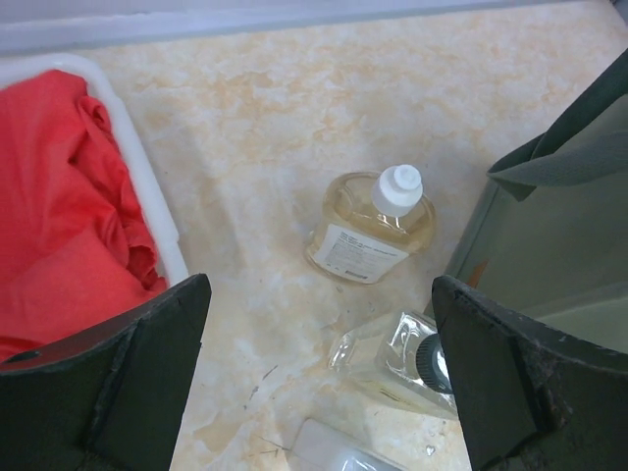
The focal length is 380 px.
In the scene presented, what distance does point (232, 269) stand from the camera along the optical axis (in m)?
0.40

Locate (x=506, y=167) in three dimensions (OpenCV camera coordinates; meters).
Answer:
(0.152, -0.056, 0.309)

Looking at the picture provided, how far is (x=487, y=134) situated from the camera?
0.51m

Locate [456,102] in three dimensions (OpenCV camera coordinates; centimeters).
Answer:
(18.9, -18.3, 52.3)

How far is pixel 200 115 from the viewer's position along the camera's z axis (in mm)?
452

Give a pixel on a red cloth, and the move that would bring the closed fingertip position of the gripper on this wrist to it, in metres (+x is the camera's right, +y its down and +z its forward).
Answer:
(59, 236), offset (-0.201, -0.019, 0.142)

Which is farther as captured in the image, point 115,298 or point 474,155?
point 474,155

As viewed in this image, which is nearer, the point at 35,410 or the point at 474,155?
the point at 35,410

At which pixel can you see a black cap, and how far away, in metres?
(429,364), 0.215 metres

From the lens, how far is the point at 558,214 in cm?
30.4

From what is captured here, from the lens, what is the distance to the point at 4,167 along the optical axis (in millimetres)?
294

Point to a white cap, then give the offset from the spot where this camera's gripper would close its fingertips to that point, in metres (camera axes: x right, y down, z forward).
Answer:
[397, 190], offset (0.049, -0.048, 0.095)

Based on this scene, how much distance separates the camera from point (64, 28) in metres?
0.46

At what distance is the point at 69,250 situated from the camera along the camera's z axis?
267 mm

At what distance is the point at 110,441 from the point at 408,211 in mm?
215

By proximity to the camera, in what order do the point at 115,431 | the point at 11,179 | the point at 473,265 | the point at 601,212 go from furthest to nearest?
the point at 473,265
the point at 11,179
the point at 601,212
the point at 115,431

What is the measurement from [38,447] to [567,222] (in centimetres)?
32.3

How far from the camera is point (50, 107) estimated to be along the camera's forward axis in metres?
0.29

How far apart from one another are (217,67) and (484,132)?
1.180 ft

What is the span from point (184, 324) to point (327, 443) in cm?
17.3
